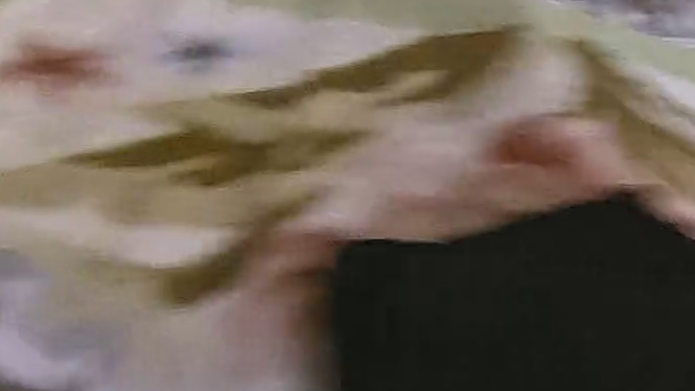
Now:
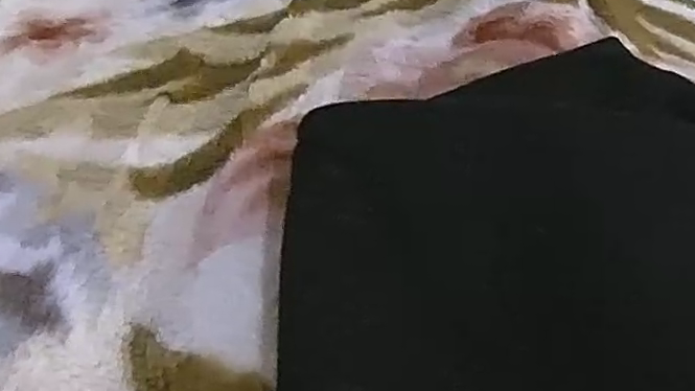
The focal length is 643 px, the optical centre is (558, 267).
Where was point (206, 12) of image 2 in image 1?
[223, 70]
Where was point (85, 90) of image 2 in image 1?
[96, 156]
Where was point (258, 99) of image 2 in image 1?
[279, 197]
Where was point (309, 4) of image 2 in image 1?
[329, 79]
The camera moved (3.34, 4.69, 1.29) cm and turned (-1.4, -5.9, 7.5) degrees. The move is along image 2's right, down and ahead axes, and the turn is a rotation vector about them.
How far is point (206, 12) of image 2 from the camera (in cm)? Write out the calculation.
Match in image 1: (223, 70)
Lens distortion: too large to triangulate
Depth ≈ 26.7 cm
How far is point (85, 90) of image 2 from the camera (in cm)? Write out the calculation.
Match in image 1: (96, 156)
Lens distortion: too large to triangulate
Depth ≈ 20.4 cm
